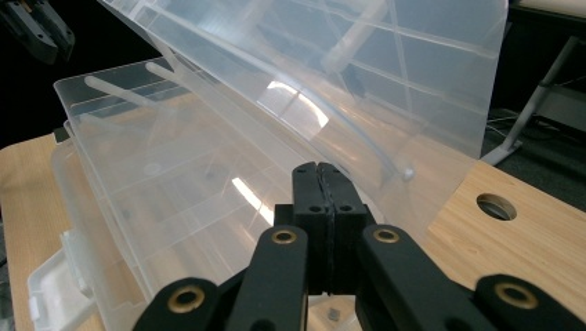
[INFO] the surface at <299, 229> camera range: 7 cm
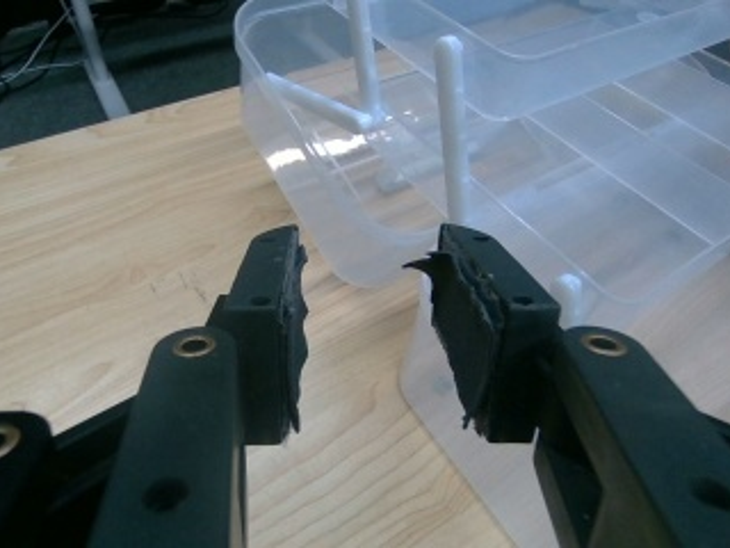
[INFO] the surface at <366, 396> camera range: 30 cm
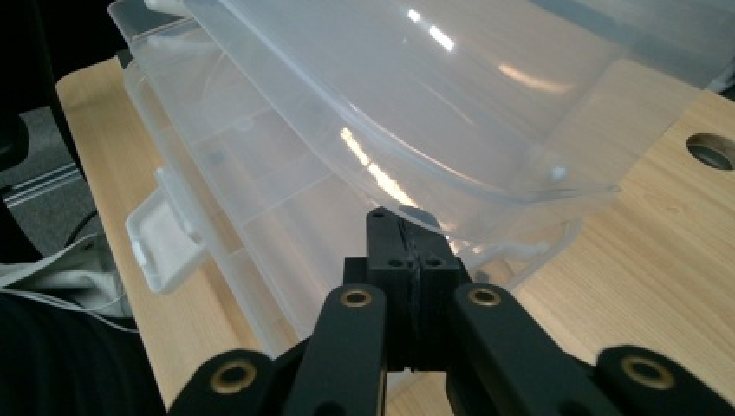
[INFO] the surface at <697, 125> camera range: 38 cm
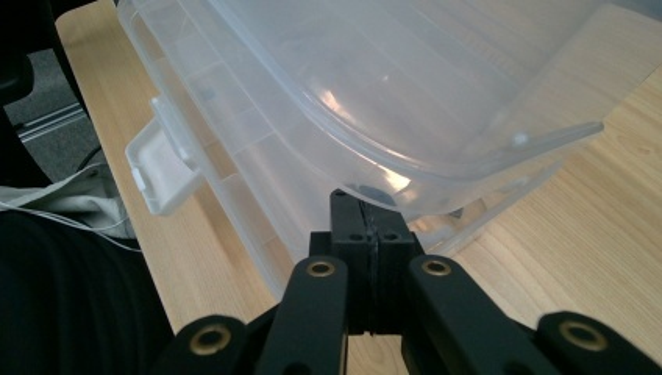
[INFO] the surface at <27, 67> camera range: 37 cm
